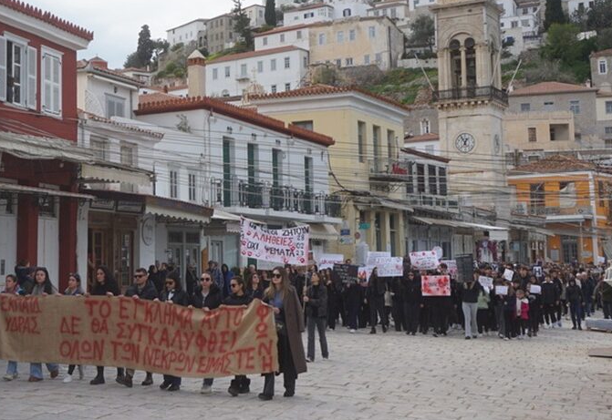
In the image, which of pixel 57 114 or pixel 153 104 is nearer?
pixel 57 114

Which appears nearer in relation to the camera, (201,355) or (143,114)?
(201,355)

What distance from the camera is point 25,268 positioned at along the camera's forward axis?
18845 millimetres

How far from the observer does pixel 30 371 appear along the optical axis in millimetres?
13911

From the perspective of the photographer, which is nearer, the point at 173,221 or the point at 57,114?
the point at 57,114

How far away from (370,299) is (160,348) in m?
12.0

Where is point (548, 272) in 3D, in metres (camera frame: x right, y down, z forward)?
(7.84, 2.03, 29.09)

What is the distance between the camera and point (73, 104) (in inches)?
927

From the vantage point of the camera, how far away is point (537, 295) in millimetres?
25200

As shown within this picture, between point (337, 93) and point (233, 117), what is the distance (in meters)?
8.84

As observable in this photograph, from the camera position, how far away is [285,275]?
1277 centimetres

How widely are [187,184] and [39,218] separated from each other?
9.70 m

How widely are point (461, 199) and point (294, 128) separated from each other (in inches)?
827

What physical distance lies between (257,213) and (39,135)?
528 inches

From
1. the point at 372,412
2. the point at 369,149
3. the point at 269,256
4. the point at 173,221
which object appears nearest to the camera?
the point at 372,412

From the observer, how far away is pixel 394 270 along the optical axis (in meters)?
24.2

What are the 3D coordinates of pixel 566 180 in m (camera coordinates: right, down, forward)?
(19.26, -2.15, 66.44)

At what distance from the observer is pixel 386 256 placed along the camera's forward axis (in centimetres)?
2446

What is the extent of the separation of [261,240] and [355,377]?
689 centimetres

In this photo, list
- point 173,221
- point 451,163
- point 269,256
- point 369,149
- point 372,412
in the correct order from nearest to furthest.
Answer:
point 372,412 < point 269,256 < point 173,221 < point 369,149 < point 451,163

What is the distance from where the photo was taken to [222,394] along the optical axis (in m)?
12.7

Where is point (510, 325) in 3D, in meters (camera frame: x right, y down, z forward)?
(5.39, 3.05, 23.79)

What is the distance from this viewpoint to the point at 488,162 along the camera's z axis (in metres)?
61.7
